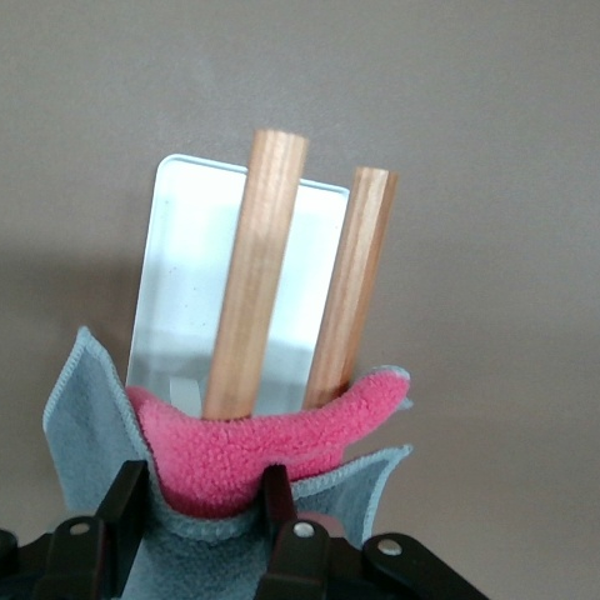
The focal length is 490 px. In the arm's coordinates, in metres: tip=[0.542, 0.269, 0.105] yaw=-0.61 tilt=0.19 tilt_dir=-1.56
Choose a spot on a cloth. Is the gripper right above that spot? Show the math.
Cloth: at (243, 445)
Going straight down, the gripper lands at: (202, 488)
Gap right in the picture ≈ 0.011 m
Gap up in the picture ≈ 0.026 m
Picture right, in the arm's axes = (cos(yaw), sin(yaw)) = (cos(-0.61), sin(-0.61)) = (0.820, -0.573)
Picture up, in the arm's axes = (-sin(yaw), cos(yaw)) = (0.573, 0.820)
Move = gap right * picture right + gap up * picture up = 0.011 * (0.820, -0.573) + 0.026 * (0.573, 0.820) = (0.024, 0.015) m
Target = tip + move = (0.542, 0.269) + (0.024, 0.015) = (0.566, 0.284) m
Distance to move = sqrt(0.024^2 + 0.015^2) = 0.028 m
Lined up (within 0.02 m)? 0.028 >= 0.02, so no
